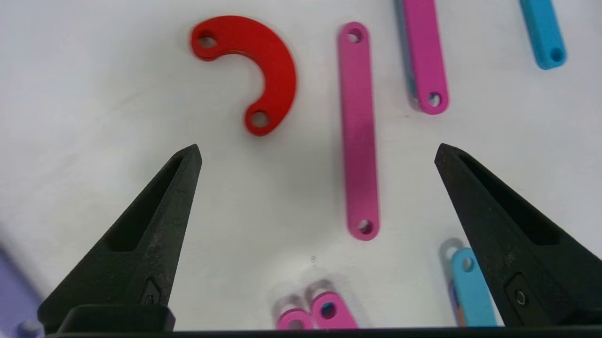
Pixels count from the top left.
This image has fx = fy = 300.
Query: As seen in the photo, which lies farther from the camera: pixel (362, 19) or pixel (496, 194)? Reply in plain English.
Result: Pixel (362, 19), by depth.
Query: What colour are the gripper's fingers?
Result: The gripper's fingers are black.
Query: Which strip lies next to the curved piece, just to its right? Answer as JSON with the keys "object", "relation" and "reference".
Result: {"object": "long straight pink strip", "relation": "next to", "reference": "curved red piece"}
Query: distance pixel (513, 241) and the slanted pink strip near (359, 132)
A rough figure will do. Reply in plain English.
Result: Just about 4 inches.
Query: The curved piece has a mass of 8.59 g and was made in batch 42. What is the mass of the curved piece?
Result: The curved piece has a mass of 8.59 g.
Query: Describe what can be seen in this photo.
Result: Several flat strips with rounded ends and holes lie on a pale surface, most of them straight and one of them curved. They come in colours such as pink, red and blue, and some are cut off by the edges of the view. Two black gripper fingers reach in from the lower left and lower right.
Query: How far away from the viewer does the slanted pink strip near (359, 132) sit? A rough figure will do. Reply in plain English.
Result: Around 7 inches.
